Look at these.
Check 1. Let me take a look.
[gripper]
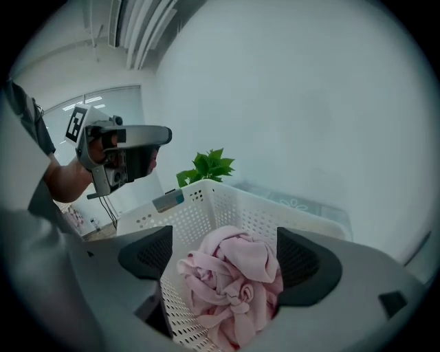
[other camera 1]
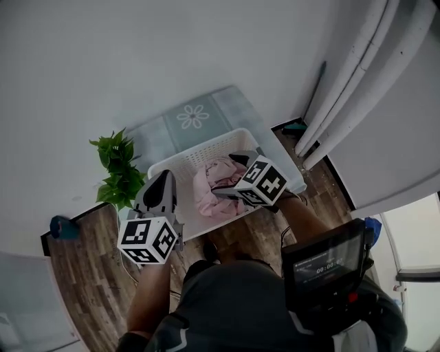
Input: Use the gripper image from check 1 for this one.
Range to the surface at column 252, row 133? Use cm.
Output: 57.8 centimeters.
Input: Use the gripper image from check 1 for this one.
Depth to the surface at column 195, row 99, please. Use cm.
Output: 80.5 centimeters.
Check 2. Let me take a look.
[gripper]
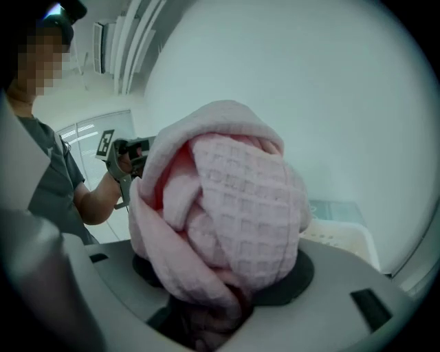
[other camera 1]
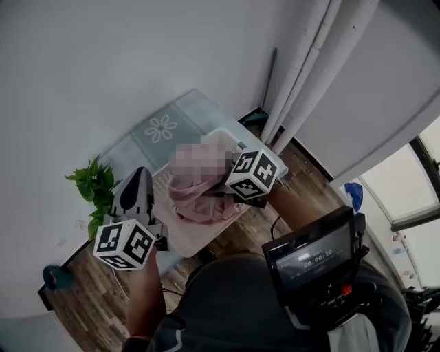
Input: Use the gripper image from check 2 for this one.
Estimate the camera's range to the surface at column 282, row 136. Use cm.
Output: 44.8 centimeters.
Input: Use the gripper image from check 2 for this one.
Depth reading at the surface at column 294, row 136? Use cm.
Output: 41.4 centimeters.
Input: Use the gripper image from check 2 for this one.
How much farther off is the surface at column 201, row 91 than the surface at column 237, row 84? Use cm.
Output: 16.9 centimeters.
